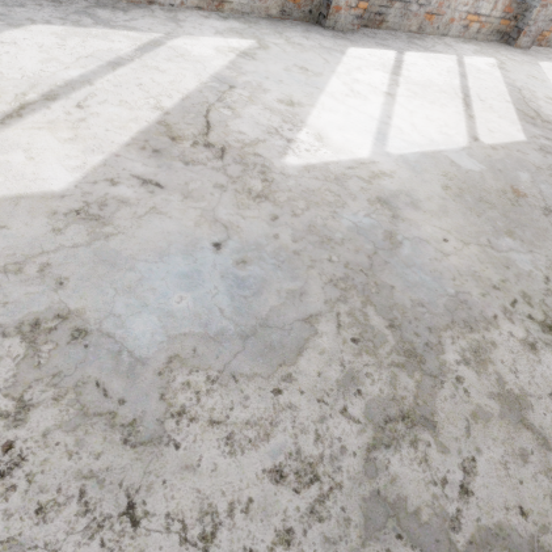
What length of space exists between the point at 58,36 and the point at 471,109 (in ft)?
13.8

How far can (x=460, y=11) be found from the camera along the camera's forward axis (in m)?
6.48

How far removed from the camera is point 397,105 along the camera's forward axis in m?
4.13

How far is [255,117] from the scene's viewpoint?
3225 millimetres

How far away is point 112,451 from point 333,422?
32.1 inches

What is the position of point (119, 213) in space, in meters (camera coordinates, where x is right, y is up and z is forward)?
(-0.81, 0.34, 2.18)

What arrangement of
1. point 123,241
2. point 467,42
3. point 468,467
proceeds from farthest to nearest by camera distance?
point 467,42
point 123,241
point 468,467

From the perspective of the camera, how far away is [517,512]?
166cm

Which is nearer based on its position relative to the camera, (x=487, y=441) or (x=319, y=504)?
(x=319, y=504)

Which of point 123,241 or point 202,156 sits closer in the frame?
point 123,241

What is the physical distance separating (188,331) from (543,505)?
1.58 metres

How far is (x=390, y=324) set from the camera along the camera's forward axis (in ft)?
6.98

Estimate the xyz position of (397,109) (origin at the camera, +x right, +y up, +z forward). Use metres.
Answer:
(1.22, 1.68, 4.06)

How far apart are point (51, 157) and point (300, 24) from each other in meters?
4.18

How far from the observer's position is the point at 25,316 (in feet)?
5.52

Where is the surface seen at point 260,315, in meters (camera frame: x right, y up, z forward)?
(-0.07, -0.17, 1.97)

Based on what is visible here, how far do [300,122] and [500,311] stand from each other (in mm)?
2053

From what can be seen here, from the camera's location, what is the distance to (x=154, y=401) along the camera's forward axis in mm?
1589

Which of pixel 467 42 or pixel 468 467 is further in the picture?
pixel 467 42

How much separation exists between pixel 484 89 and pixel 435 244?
3774mm

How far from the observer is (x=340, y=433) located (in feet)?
5.53

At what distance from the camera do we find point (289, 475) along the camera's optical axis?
1.54 meters

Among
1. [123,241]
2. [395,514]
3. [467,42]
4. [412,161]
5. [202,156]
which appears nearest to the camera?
[395,514]
